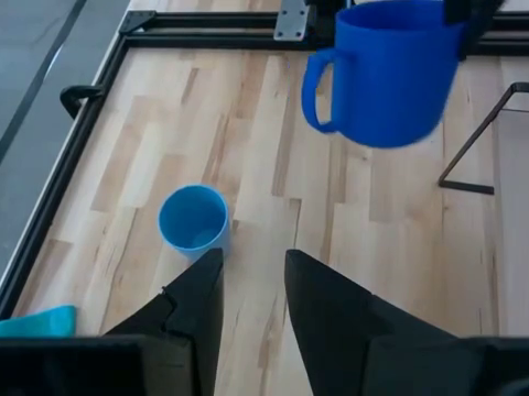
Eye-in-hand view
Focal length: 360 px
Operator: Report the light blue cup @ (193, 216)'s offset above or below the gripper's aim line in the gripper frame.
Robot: 117 millimeters down
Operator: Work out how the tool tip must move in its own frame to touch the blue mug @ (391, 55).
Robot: 95 millimeters to the right, 66 millimeters up, 143 millimeters forward
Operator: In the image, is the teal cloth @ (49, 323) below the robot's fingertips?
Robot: Yes
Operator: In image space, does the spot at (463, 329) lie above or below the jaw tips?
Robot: Below
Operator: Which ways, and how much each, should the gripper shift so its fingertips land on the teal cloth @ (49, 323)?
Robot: 236 millimeters to the left, 250 millimeters down, 281 millimeters forward
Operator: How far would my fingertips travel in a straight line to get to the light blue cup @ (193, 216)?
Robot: Approx. 349 millimeters
